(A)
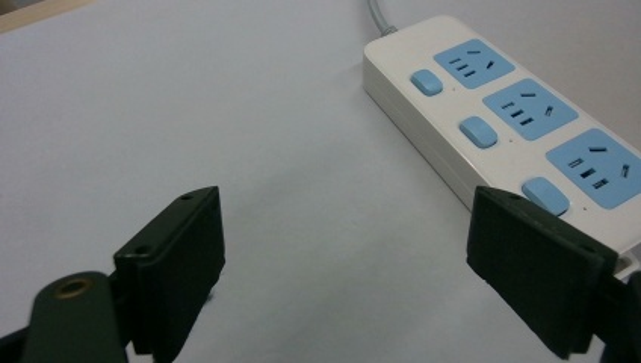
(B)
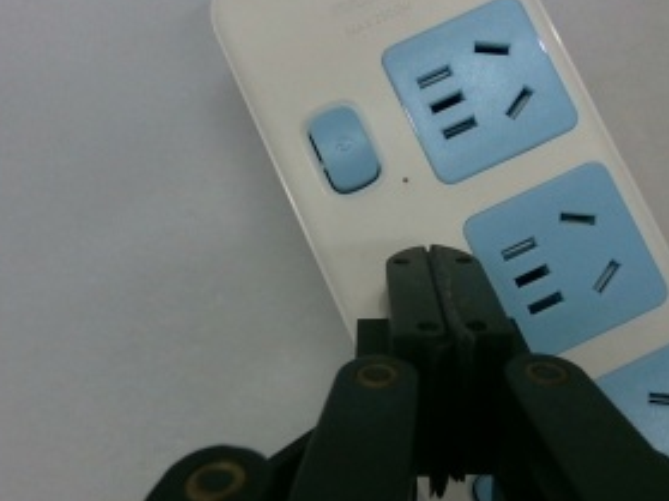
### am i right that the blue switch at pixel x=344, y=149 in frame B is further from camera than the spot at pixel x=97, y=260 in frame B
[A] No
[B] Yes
A

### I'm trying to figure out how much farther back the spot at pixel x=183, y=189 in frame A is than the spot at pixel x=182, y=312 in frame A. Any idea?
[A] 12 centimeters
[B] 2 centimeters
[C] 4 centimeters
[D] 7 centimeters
A

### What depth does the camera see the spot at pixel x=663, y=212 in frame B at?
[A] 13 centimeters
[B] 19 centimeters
A

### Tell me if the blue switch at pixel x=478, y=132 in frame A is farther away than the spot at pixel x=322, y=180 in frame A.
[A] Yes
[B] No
B

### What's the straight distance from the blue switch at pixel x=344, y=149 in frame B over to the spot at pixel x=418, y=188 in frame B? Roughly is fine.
2 centimeters.

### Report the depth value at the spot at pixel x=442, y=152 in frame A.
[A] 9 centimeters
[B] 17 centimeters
B

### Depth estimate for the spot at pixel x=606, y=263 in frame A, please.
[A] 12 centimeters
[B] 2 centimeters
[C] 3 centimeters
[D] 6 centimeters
D

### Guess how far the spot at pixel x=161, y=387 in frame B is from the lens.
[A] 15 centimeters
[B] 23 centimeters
A

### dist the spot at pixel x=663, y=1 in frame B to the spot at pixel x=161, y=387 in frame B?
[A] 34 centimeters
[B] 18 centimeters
B

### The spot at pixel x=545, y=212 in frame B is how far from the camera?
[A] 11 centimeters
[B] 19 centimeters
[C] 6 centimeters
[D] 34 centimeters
A

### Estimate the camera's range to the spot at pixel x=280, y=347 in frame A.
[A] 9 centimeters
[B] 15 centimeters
B

